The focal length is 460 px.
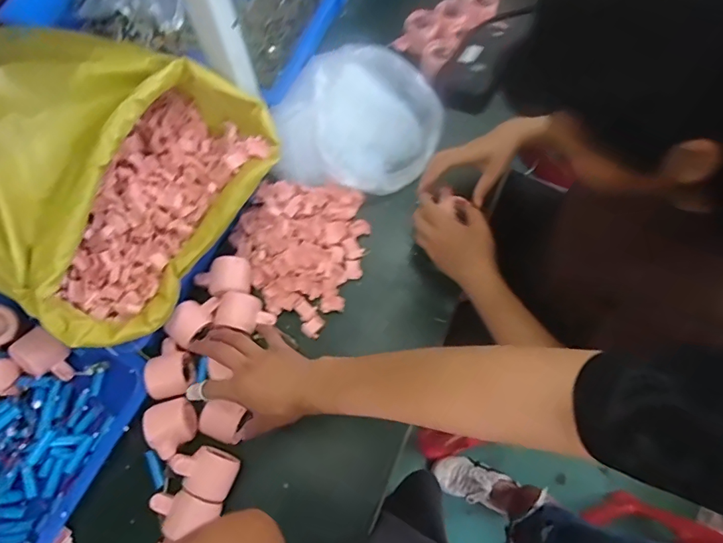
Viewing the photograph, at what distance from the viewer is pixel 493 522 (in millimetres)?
1175

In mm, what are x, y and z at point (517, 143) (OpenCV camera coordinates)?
(207, -169, 613)

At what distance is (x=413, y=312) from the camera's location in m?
0.69

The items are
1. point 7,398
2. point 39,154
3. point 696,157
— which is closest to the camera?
point 696,157

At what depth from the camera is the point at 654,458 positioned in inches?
10.46

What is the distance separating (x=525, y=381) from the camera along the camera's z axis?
357 mm

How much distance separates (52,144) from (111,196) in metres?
0.09

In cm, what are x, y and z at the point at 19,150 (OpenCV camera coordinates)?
(-38.5, -13.6, 52.0)

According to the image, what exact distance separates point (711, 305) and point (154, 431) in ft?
2.03

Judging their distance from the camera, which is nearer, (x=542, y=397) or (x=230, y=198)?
(x=542, y=397)

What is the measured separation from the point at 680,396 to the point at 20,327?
2.456 feet

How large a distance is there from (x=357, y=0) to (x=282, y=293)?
644 mm

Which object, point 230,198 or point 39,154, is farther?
point 230,198

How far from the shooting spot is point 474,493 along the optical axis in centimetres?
116.1

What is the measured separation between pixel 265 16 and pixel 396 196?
443mm

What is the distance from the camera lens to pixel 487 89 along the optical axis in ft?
1.32

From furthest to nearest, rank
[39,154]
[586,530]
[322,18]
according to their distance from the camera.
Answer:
[322,18]
[586,530]
[39,154]

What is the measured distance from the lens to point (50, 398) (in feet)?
2.00

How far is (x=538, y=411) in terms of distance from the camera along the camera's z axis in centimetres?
34.9

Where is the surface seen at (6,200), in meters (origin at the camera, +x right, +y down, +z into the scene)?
(-0.390, -0.078, 0.508)

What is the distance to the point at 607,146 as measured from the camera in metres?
0.36

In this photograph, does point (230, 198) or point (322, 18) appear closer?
point (230, 198)

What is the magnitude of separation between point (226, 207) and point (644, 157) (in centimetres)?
49.7
